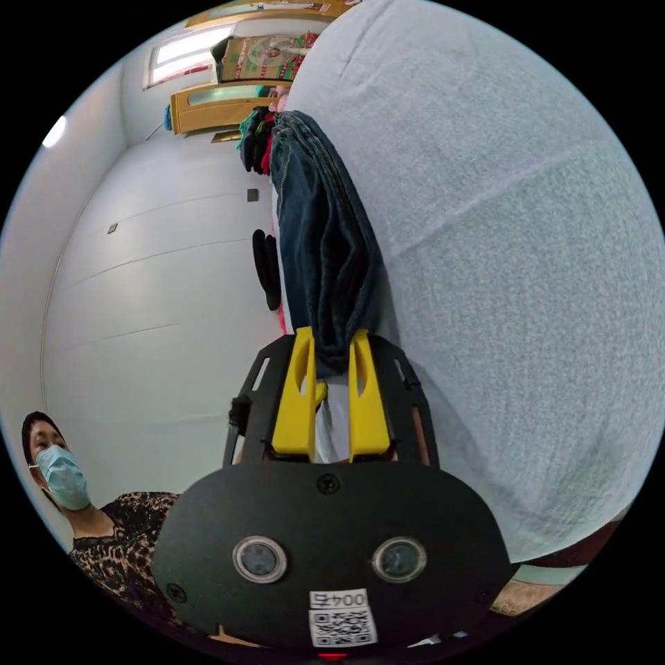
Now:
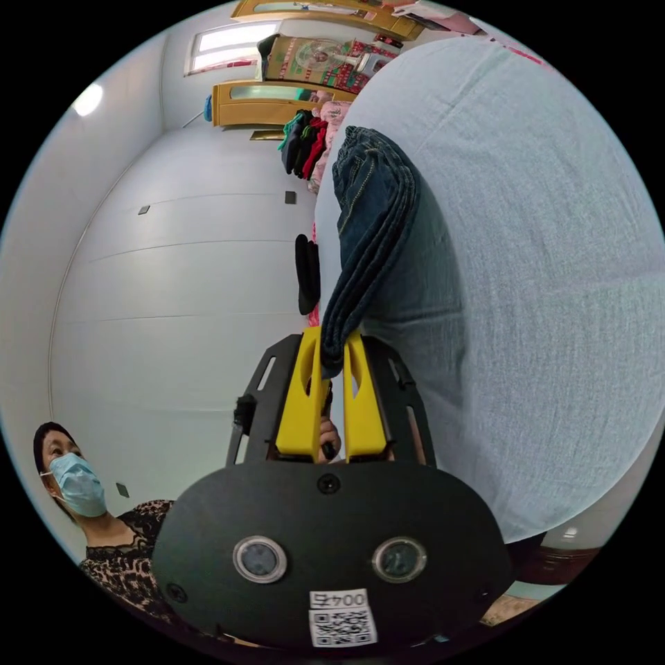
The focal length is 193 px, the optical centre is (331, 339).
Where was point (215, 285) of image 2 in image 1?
[188, 292]
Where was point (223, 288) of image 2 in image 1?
[195, 294]
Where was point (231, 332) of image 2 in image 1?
[208, 337]
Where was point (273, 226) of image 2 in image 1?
[240, 226]
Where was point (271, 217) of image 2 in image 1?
[237, 217]
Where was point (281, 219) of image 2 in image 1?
[245, 217]
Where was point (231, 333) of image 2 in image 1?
[207, 338]
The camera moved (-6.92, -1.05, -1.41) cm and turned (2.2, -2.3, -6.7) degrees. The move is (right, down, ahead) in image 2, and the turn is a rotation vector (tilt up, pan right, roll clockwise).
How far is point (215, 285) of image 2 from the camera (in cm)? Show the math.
Match in image 1: (188, 292)
Lens distortion: too large to triangulate
Depth by eye ≈ 79.7 cm
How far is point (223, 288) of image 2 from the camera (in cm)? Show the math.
Match in image 1: (195, 294)
Lens distortion: too large to triangulate
Depth by eye ≈ 80.7 cm
